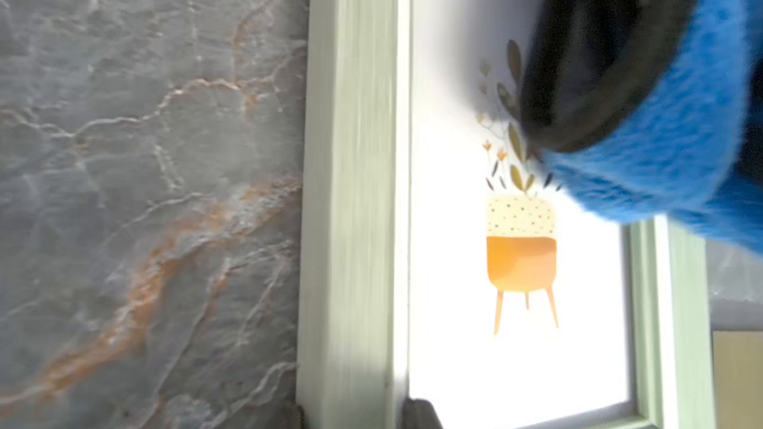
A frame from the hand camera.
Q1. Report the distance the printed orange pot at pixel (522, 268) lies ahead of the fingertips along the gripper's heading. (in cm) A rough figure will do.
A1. 4 cm.

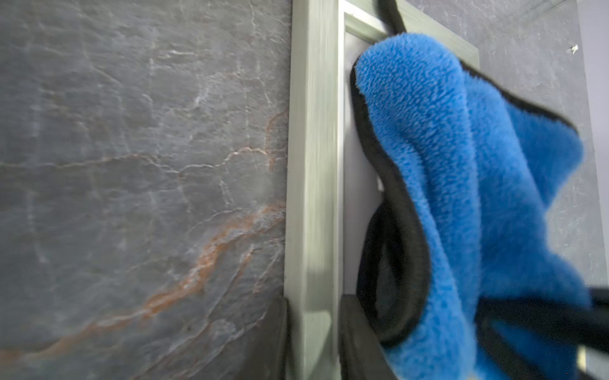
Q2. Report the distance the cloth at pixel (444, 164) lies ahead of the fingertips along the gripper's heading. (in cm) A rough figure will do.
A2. 2 cm.

